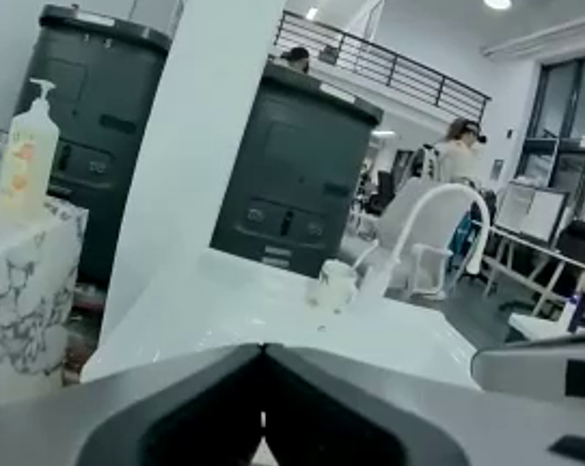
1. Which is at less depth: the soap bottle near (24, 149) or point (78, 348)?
Pretty sure it's the soap bottle near (24, 149).
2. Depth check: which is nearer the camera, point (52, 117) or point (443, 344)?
Point (443, 344) is closest.
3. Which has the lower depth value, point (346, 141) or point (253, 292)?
The closer one is point (253, 292).
